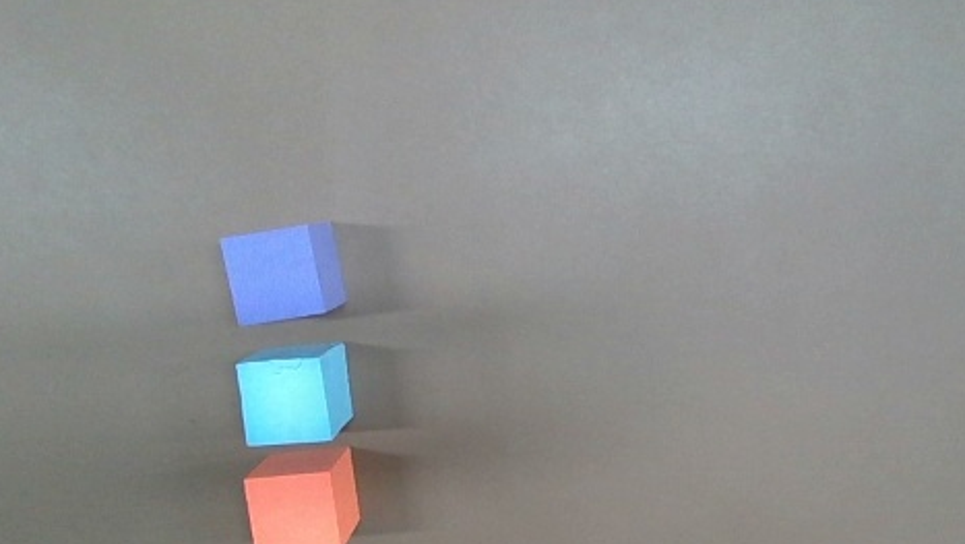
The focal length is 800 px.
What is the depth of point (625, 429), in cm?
62.2
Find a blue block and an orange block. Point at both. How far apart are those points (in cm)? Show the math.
Blue block: pixel (296, 402), depth ≈ 54.8 cm
Orange block: pixel (302, 497), depth ≈ 56.7 cm
Gap across the image ≈ 6.9 cm
Depth gap = 56.7 - 54.8 = 1.9 cm
Total distance = √(gap across the image² + depth gap²) = √(6.9² + 1.9²) = 7.2 cm
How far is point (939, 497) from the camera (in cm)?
63.3
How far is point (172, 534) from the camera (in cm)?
63.7
